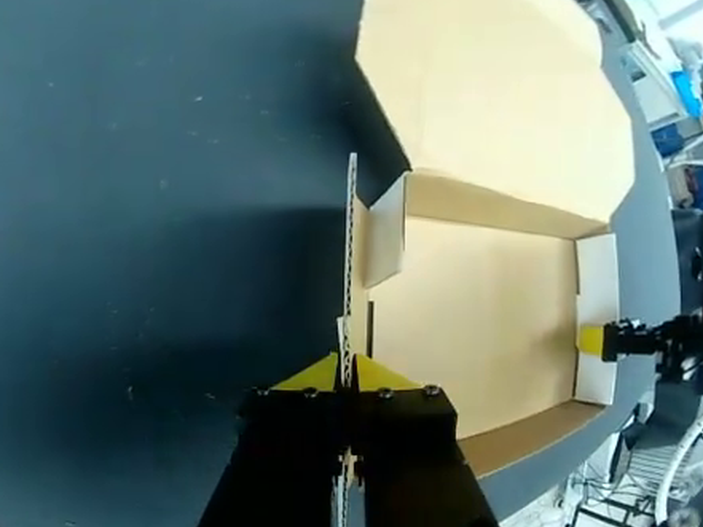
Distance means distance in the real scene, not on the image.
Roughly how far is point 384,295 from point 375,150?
0.266 ft

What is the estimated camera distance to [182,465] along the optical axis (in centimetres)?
12.9

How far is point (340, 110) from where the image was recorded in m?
0.18

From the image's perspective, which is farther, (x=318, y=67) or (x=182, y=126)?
(x=318, y=67)

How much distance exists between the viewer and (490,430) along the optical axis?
192 mm

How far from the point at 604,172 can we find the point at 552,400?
182 mm

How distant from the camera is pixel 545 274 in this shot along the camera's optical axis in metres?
0.22

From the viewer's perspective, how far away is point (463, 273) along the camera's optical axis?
0.20m

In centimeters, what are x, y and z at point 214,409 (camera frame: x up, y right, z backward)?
(-7.1, -6.4, -13.9)

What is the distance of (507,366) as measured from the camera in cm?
20.1

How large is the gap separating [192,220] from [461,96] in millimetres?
143

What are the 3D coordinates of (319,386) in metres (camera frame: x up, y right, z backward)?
(-0.035, -0.009, -0.091)

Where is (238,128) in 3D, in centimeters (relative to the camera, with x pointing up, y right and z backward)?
(6.9, -5.9, -15.6)

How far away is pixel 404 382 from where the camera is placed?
9.3 centimetres

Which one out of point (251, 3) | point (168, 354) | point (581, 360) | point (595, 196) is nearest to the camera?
point (168, 354)

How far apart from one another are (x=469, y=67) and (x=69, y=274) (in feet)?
0.74

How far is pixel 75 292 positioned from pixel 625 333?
0.34 metres

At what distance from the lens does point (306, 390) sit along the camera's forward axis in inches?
3.40

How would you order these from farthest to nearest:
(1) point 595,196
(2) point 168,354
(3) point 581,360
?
(3) point 581,360 > (1) point 595,196 > (2) point 168,354

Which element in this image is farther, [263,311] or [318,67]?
[318,67]

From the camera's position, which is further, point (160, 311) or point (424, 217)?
point (424, 217)

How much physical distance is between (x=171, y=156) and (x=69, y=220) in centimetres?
6.4

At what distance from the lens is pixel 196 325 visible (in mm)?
141
